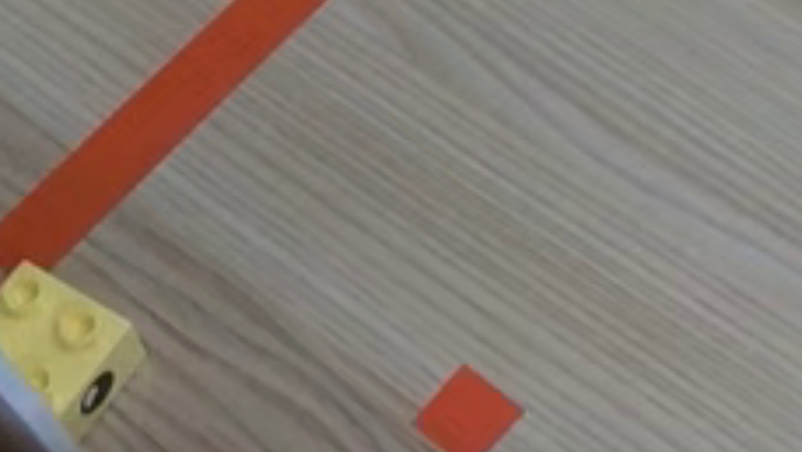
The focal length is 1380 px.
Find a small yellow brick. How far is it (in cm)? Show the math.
Location: (64, 345)
Edge pixels: (3, 283), (114, 395)
Size in pixels = √((114 − 3)² + (395 − 283)²) = 158 px
True size ≈ 3.6 cm
Depth = focal length × true size / size in pixels = 1380 × 3.6 / 158 = 31.4 cm
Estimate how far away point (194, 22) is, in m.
0.377
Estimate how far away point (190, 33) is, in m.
0.376
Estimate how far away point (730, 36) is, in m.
0.386
